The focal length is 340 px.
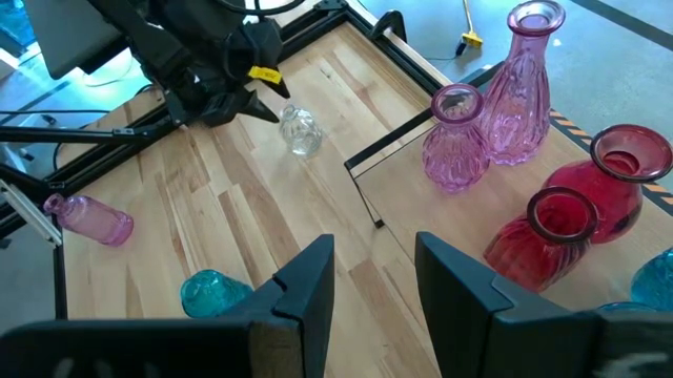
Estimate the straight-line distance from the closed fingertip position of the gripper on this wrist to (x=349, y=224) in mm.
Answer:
408

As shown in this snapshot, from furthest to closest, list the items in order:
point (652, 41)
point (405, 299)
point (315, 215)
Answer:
point (652, 41), point (315, 215), point (405, 299)

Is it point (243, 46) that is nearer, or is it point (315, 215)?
point (243, 46)

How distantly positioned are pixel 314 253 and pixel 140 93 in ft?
2.944

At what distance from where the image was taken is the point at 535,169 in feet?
1.071

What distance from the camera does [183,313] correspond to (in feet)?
1.700

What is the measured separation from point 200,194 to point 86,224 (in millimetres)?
182

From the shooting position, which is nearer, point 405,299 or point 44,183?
point 405,299

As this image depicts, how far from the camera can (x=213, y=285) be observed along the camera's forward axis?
42.7cm

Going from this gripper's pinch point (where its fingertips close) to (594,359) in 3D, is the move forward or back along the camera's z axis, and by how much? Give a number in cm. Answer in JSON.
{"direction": "back", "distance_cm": 7.0}

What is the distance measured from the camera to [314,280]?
0.072 meters

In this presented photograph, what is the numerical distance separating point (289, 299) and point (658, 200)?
36.4cm

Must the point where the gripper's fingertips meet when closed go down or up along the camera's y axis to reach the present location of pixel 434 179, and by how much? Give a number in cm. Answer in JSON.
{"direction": "up", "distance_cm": 2.7}

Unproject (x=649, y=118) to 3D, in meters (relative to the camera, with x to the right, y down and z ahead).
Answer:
(1.203, -0.275, 1.327)

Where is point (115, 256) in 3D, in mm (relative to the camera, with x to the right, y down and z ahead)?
(-409, 123, 605)

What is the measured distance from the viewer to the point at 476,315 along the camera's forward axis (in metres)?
0.066

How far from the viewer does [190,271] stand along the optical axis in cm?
55.0

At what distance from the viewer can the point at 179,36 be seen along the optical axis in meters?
0.394

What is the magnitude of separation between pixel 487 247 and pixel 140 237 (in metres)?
0.583

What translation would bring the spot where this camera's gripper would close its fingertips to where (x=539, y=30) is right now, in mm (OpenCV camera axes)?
(117, -120, 109)

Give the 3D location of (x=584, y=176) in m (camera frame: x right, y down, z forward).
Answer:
(0.174, -0.008, 0.244)

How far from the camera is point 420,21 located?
76.02 inches

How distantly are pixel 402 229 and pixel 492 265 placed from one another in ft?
0.285

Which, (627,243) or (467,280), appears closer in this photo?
(467,280)

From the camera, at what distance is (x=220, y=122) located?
16.96 inches

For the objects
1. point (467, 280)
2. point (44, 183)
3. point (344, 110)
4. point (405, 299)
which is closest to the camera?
point (467, 280)

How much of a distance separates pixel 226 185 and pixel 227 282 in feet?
0.722
